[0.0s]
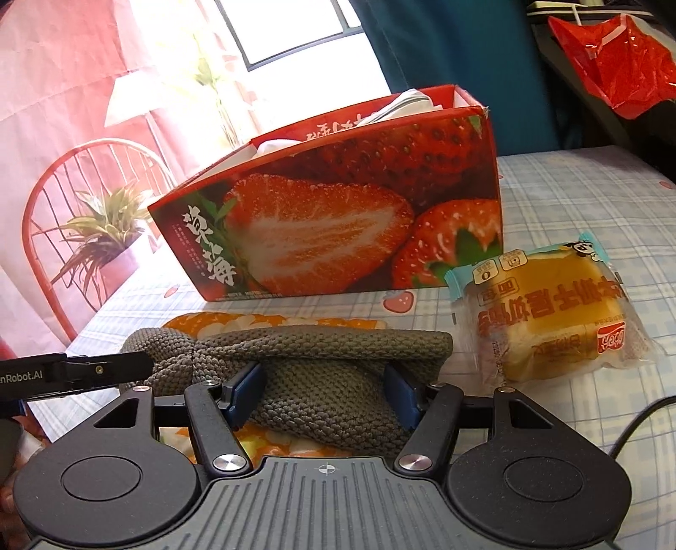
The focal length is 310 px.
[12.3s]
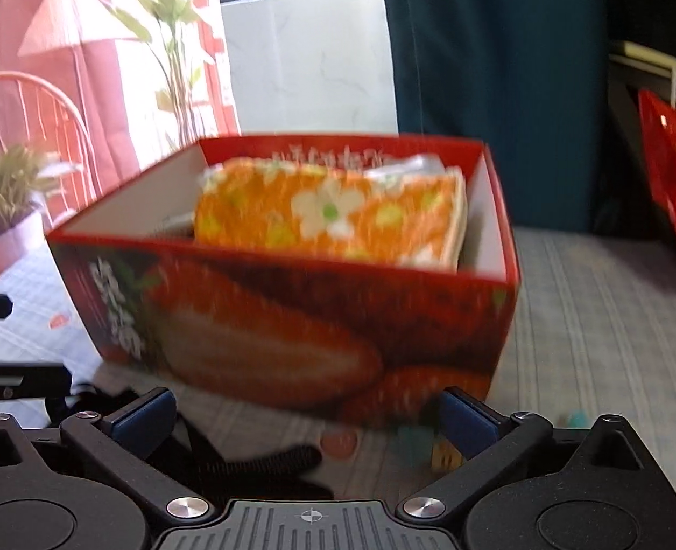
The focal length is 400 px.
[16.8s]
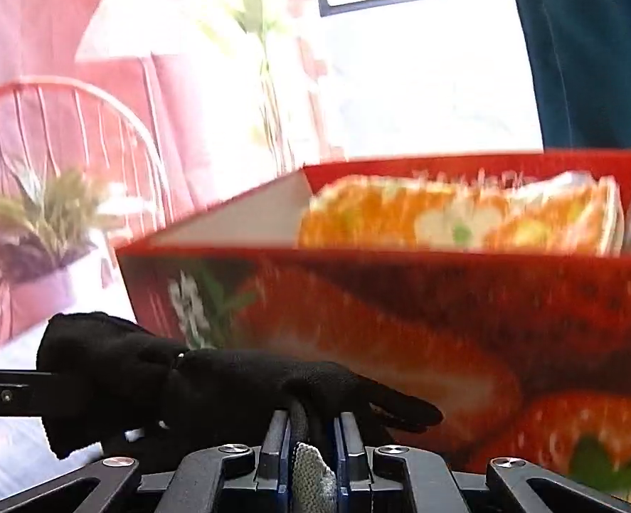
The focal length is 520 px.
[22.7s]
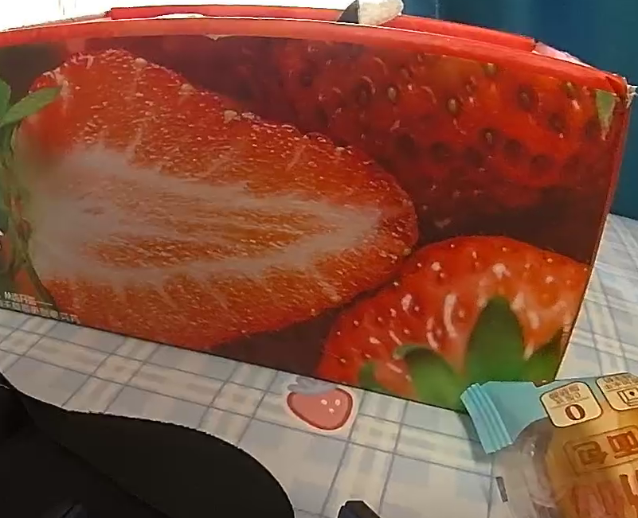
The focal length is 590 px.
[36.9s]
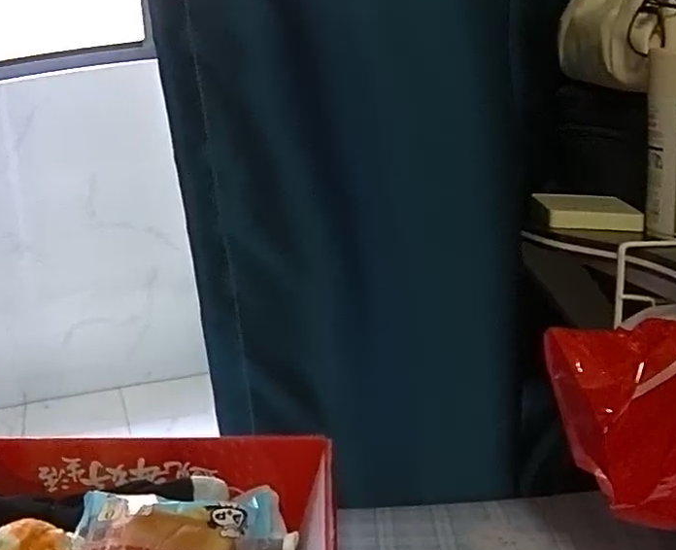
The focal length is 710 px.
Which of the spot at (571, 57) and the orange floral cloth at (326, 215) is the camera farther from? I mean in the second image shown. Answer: spot at (571, 57)
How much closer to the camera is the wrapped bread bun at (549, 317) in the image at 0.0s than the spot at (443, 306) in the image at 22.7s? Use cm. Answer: 6.9
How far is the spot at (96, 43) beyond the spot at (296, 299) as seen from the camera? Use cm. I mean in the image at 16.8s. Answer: 41.5
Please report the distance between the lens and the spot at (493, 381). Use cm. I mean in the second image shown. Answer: 27.7
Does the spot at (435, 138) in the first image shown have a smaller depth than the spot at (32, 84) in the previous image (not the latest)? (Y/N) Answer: Y
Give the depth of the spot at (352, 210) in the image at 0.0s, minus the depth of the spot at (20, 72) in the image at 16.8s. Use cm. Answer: -36.5
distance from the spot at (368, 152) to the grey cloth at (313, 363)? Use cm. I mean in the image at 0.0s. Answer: 13.1
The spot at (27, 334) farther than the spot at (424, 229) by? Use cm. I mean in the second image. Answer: 7.9
